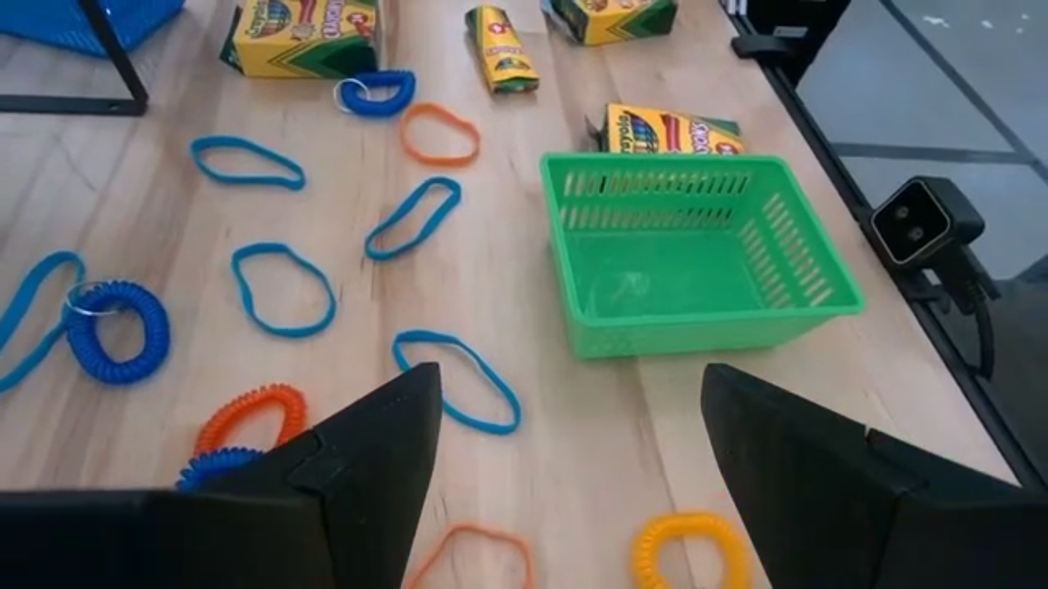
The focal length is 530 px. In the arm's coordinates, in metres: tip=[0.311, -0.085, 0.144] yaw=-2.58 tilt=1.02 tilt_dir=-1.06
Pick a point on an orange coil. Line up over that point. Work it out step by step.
Orange coil: pixel (282, 395)
Where the gripper would land: (522, 562)
Offset right in the picture ≈ -0.117 m
Offset up in the picture ≈ 0.068 m
Picture right, in the arm's axes = (cos(yaw), sin(yaw)) = (cos(-2.58), sin(-2.58)) = (-0.846, -0.533)
Picture up, in the arm's axes = (-sin(yaw), cos(yaw)) = (0.533, -0.846)
Move = offset right × picture right + offset up × picture up = -0.117 × (-0.846, -0.533) + 0.068 × (0.533, -0.846) = (0.135, 0.005) m
New position = tip + move = (0.311, -0.085) + (0.135, 0.005) = (0.446, -0.080) m
Length of the move = √(0.135² + 0.005²) = 0.135 m
Lined up already (within 0.02 m)? 0.135 ≥ 0.02, so no
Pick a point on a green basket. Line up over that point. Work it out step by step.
Green basket: pixel (700, 264)
Where the gripper would land: (522, 562)
Offset right in the picture ≈ 0.111 m
Offset up in the picture ≈ 0.175 m
Picture right, in the arm's axes = (cos(yaw), sin(yaw)) = (cos(-2.58), sin(-2.58)) = (-0.846, -0.533)
Picture up, in the arm's axes = (-sin(yaw), cos(yaw)) = (0.533, -0.846)
Move = offset right × picture right + offset up × picture up = 0.111 × (-0.846, -0.533) + 0.175 × (0.533, -0.846) = (-0.001, -0.207) m
New position = tip + move = (0.311, -0.085) + (-0.001, -0.207) = (0.310, -0.292) m
Length of the move = √((-0.001)² + (-0.207)²) = 0.207 m
Lined up already (within 0.02 m)? 0.207 ≥ 0.02, so no
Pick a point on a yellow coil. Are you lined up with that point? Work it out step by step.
Yellow coil: pixel (682, 524)
Where the gripper would land: (522, 562)
Offset right in the picture ≈ 0.074 m
Offset up in the picture ≈ 0.017 m
Picture right, in the arm's axes = (cos(yaw), sin(yaw)) = (cos(-2.58), sin(-2.58)) = (-0.846, -0.533)
Picture up, in the arm's axes = (-sin(yaw), cos(yaw)) = (0.533, -0.846)
Move = offset right × picture right + offset up × picture up = 0.074 × (-0.846, -0.533) + 0.017 × (0.533, -0.846) = (-0.054, -0.054) m
New position = tip + move = (0.311, -0.085) + (-0.054, -0.054) = (0.257, -0.139) m
Length of the move = √((-0.054)² + (-0.054)²) = 0.076 m
Lined up (within 0.02 m)? 0.076 ≥ 0.02, so no
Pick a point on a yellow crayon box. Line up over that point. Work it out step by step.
Yellow crayon box: pixel (300, 38)
Where the gripper would land: (522, 562)
Offset right in the picture ≈ -0.169 m
Offset up in the picture ≈ 0.331 m
Picture right, in the arm's axes = (cos(yaw), sin(yaw)) = (cos(-2.58), sin(-2.58)) = (-0.846, -0.533)
Picture up, in the arm's axes = (-sin(yaw), cos(yaw)) = (0.533, -0.846)
Move = offset right × picture right + offset up × picture up = -0.169 × (-0.846, -0.533) + 0.331 × (0.533, -0.846) = (0.319, -0.190) m
New position = tip + move = (0.311, -0.085) + (0.319, -0.190) = (0.630, -0.275) m
Length of the move = √(0.319² + (-0.190)²) = 0.371 m
Lined up already (within 0.02 m)? 0.371 ≥ 0.02, so no
